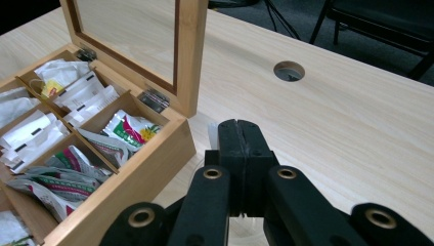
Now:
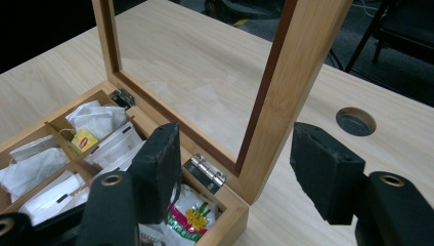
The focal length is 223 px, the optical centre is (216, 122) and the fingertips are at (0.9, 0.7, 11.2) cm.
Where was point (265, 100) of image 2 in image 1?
[179, 20]
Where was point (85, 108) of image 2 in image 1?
[52, 64]
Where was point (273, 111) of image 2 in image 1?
[185, 26]
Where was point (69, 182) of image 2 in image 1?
[41, 120]
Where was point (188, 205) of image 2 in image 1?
[142, 126]
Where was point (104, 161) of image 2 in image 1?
[72, 104]
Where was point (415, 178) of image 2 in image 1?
[328, 107]
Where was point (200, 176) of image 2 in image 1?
[150, 104]
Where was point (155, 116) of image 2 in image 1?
[114, 64]
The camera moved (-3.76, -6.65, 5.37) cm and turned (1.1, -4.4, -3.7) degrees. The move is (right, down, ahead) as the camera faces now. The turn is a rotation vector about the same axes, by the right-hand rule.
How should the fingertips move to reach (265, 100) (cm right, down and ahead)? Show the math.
Same point in image 1: (179, 20)
Lens distortion: small
Corrected for the turn = (179, 20) rotated by (-1.1, 4.4, 3.7) degrees = (203, 24)
Parallax in y = 24 - 100 = -76 px
Pixels from centre = 24 - 122 = -98 px
Depth = (focal length * move down - pixels from centre * move ahead) / parallax = (223 * (-6.65) - (-98) * 5.37) / (-76) = (-1482.95 - (-526.26)) / (-76) = -956.69 / (-76) = 12.6 cm
Right of the camera = (x - centre x) * depth / focal length = (265 - 216) * 12.6 / 223 = 2.8 cm
Down from the camera = (y - centre y) * depth / focal length = (100 - 122) * 12.6 / 223 = -1.2 cm
From the fingertips = (right, down, depth) - fingertips = (2.8, -1.2, 12.6) - (0.9, 0.7, 11.2) = (1.9, -1.9, 1.4) cm
Is that point where the fingertips would close? no
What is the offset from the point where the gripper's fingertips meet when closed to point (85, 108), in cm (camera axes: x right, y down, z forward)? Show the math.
Same point in image 1: (52, 64)
Lens distortion: small
Corrected for the turn = (52, 64) rotated by (-1.1, 4.4, 3.7) degrees = (81, 62)
Parallax in y = 62 - 108 = -46 px
Pixels from centre = 62 - 122 = -60 px
Depth = (focal length * move down - pixels from centre * move ahead) / parallax = (223 * (-6.65) - (-60) * 5.37) / (-46) = (-1482.95 - (-322.2)) / (-46) = -1160.75 / (-46) = 25.2 cm
Right of the camera: about -14.9 cm
Down from the camera: about -1.7 cm
From the fingertips = (right, down, depth) - fingertips = (-14.9, -1.7, 25.2) - (0.9, 0.7, 11.2) = (-15.8, -2.4, 14.0) cm
Is that point where the fingertips would close? no
